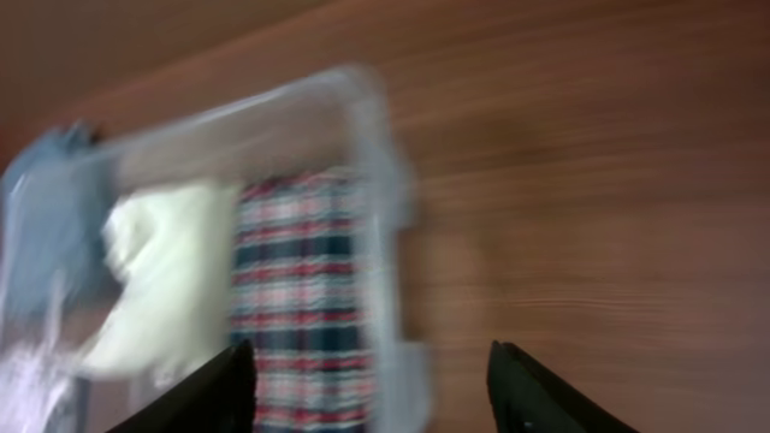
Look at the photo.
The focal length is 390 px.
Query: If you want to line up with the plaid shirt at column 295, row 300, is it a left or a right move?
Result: Hmm, left.
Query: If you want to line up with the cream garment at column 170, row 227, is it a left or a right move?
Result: Hmm, left.
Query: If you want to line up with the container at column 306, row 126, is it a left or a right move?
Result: Hmm, left.
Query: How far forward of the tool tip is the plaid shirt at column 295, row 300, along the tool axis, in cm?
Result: Around 22.4 centimeters forward.
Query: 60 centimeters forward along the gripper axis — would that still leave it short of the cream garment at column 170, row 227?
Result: No
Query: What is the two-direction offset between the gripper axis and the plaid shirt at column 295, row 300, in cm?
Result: To line the gripper up with the plaid shirt at column 295, row 300 in its own frame, it should move 8.1 centimeters left and 15.0 centimeters down.
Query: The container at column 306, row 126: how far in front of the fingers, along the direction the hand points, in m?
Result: Something like 0.239 meters.
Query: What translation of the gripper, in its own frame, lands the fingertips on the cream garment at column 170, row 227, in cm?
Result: The gripper should go 20.0 centimeters left, 9.1 centimeters down and 25.3 centimeters forward.
